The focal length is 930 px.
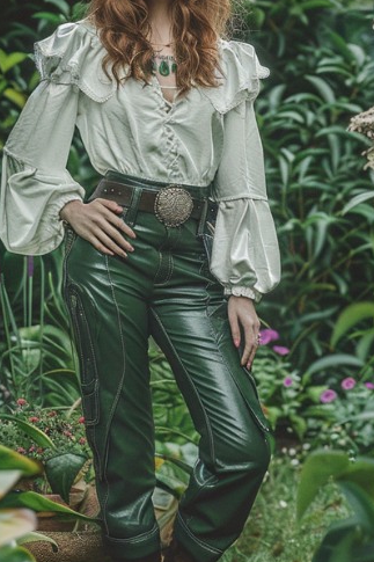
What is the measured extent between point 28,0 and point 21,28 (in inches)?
10.1

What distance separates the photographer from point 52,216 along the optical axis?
7.86ft

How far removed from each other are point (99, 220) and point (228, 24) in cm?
79

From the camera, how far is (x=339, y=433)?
4036 millimetres

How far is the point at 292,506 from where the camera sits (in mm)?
3567

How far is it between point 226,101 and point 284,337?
7.01ft

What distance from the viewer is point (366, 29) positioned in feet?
15.0

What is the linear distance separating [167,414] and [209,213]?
1290 mm

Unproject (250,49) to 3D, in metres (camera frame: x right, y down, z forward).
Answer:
(0.17, -0.63, 2.55)

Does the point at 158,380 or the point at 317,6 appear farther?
the point at 317,6

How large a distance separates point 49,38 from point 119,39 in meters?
0.19

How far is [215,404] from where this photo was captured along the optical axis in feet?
7.41

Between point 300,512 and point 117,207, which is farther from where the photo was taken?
point 117,207

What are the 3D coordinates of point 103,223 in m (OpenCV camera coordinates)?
(-0.20, -0.14, 2.28)

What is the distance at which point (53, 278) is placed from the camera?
12.3 feet

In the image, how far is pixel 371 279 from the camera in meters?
4.32

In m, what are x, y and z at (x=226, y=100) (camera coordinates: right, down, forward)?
(0.10, -0.47, 2.41)

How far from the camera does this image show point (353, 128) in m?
2.06

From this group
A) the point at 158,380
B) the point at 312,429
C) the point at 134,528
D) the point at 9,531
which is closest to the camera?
the point at 9,531

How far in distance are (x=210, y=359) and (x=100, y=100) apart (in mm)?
704

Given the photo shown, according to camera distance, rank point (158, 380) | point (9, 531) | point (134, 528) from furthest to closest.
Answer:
point (158, 380)
point (134, 528)
point (9, 531)

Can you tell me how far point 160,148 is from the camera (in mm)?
2319

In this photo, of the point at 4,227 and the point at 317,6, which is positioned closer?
the point at 4,227
